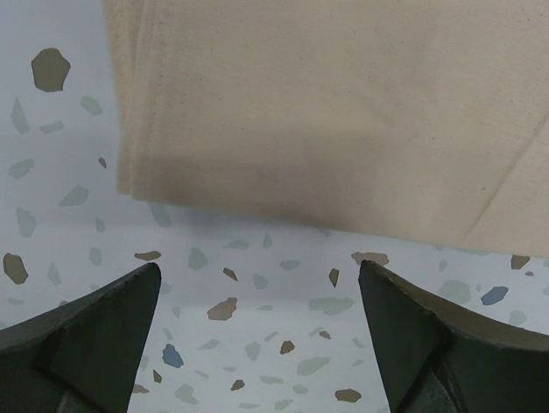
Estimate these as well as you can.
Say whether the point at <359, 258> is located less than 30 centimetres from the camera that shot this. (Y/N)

Y

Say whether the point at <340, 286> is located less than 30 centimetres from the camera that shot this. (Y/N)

Y

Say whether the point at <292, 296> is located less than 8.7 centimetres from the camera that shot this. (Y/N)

N

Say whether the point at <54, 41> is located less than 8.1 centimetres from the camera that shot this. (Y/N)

N

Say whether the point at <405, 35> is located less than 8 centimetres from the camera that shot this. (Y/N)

N

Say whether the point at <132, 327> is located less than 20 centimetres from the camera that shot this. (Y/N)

Y

